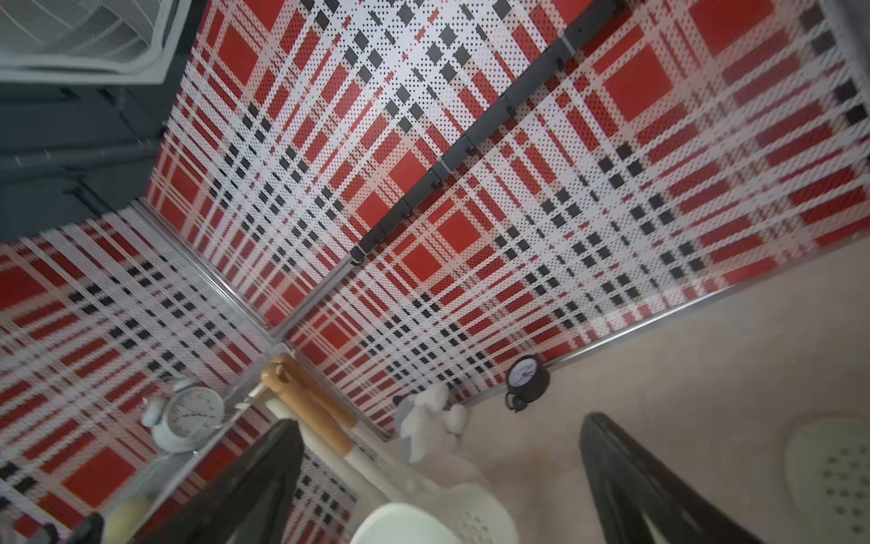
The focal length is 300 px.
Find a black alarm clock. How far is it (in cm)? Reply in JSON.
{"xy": [527, 375], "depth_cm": 64.6}
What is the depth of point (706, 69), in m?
0.42
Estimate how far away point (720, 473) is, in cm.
34.3
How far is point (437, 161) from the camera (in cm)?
53.4
